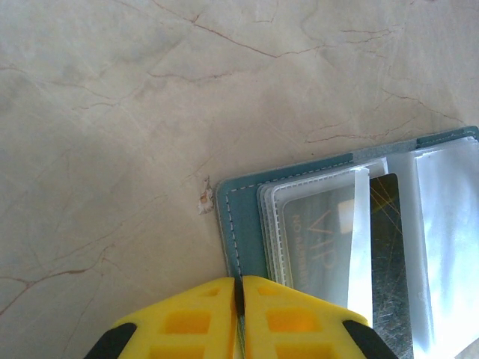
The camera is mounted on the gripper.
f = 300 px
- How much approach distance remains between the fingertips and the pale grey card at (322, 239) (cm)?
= 1.3
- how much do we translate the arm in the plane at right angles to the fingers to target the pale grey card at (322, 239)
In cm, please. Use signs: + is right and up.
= 2.9, 1.0
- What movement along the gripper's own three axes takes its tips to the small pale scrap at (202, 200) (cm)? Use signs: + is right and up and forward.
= -1.1, 2.8, 0.9
